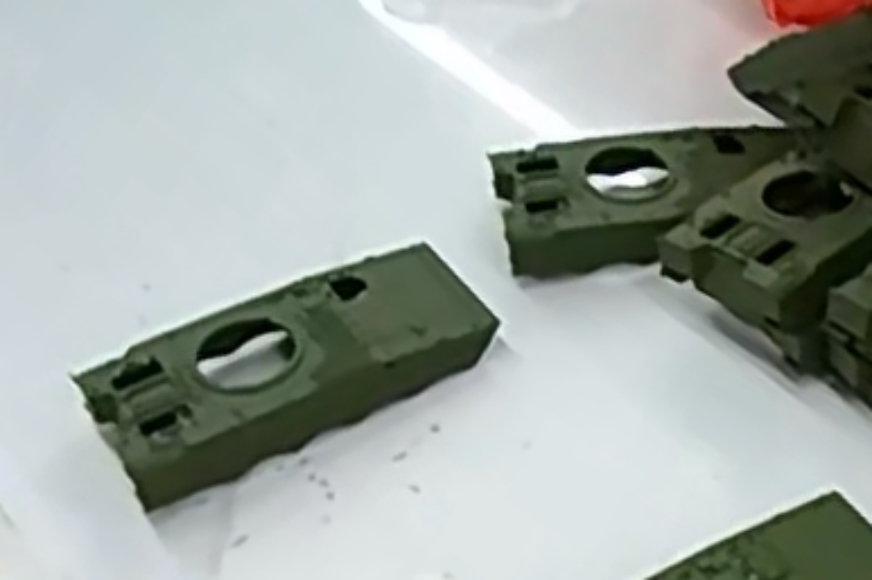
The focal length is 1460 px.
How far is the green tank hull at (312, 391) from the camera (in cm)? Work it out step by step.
Endpoints: (111, 447), (463, 281)
Physical size ≈ 10.6 cm
Apparent size = √((463 − 111)² + (447 − 281)²) = 389 px
Distance = focal length × physical size ÷ apparent size = 1460 × 10.6 ÷ 389 = 39.8 cm
